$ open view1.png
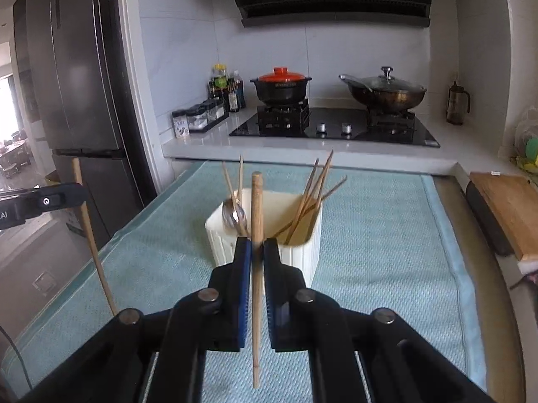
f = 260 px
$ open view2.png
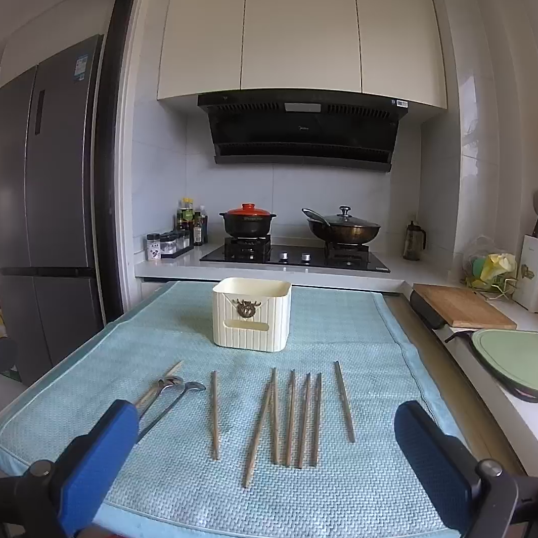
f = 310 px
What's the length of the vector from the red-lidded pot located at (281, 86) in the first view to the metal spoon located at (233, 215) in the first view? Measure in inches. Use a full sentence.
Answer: Taking depth into account, the red-lidded pot located at (281, 86) in the first view and the metal spoon located at (233, 215) in the first view are 26.3 in apart.
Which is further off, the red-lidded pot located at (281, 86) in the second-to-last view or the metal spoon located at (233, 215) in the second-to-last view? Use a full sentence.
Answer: Of the red-lidded pot located at (281, 86) in the second-to-last view and the metal spoon located at (233, 215) in the second-to-last view, the camera is farther from the red-lidded pot.
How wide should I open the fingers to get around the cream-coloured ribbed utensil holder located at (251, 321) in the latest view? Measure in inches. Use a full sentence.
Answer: Side to side, the width of the cream-coloured ribbed utensil holder located at (251, 321) in the latest view is about 6.4 in.
